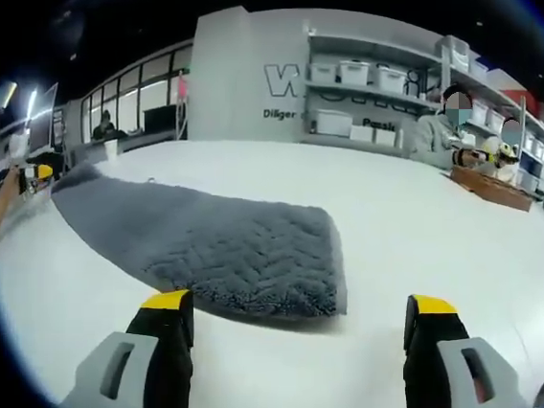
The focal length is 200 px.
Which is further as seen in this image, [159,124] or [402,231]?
[159,124]

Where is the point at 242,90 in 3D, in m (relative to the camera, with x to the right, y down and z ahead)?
(-0.423, -1.511, 2.395)

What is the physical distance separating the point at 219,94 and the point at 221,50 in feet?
2.23

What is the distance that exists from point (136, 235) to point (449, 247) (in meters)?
0.39

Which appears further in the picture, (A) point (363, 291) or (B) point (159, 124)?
(B) point (159, 124)

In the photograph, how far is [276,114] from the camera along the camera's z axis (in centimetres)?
246.2

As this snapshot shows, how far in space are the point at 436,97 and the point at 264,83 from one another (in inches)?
90.58

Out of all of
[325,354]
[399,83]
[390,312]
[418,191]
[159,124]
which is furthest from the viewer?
[159,124]

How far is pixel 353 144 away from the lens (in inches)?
74.21

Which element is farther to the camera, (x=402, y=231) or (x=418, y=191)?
(x=418, y=191)

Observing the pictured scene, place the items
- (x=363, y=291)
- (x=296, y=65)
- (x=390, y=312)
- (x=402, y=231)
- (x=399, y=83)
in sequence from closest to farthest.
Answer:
(x=390, y=312) < (x=363, y=291) < (x=402, y=231) < (x=399, y=83) < (x=296, y=65)

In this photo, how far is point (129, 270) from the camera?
149 mm

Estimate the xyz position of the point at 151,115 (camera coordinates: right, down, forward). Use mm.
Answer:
(-2352, -1672, 3128)

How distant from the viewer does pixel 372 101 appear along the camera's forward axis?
6.768ft

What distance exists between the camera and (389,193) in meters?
0.35

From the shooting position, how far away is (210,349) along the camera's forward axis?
0.10 meters

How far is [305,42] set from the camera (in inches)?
77.03

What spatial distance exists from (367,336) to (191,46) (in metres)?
4.17

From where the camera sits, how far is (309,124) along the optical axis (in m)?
2.38

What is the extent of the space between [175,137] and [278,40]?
1.96 metres

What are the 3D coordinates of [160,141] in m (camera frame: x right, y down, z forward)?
(-1.605, -0.877, 2.474)

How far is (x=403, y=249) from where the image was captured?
0.626 feet

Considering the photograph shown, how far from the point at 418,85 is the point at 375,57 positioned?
0.67 m
